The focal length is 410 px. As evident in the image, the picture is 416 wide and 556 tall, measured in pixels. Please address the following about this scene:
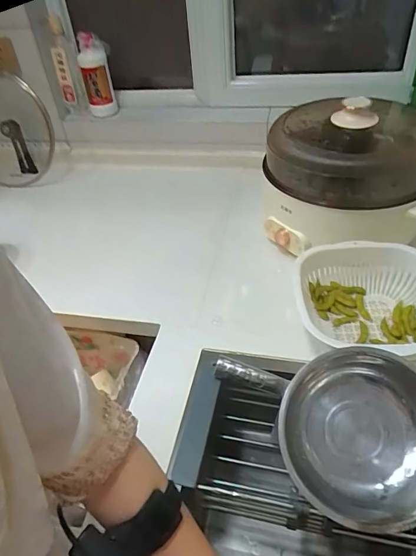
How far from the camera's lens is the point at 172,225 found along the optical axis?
1.138 metres

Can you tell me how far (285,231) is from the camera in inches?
32.65

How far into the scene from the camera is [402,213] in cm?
73.8

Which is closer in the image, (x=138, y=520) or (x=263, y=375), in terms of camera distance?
(x=138, y=520)

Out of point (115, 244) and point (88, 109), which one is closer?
point (88, 109)

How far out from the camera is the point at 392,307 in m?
0.737

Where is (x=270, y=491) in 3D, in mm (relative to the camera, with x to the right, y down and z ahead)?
(89, 301, 579)

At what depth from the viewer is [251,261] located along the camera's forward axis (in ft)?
3.176

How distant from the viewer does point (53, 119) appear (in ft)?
3.642

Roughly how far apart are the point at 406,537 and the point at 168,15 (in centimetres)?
123.5

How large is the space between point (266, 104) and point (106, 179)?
485mm

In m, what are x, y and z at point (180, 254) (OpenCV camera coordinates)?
(-0.078, -0.066, 1.134)

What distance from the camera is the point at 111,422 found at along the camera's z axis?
0.364m

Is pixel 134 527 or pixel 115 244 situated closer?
pixel 134 527

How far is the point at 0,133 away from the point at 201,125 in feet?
1.726

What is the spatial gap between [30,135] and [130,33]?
45.5 centimetres

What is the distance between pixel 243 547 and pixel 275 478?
5.73 inches

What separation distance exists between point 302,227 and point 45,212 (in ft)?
2.562

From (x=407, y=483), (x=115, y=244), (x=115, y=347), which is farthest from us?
(x=115, y=244)

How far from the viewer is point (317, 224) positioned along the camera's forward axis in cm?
77.0

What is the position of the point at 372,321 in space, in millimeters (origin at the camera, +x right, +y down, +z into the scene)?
(286, 76, 709)

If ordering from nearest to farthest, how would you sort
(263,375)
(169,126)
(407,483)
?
1. (407,483)
2. (263,375)
3. (169,126)

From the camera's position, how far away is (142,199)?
116.0 cm
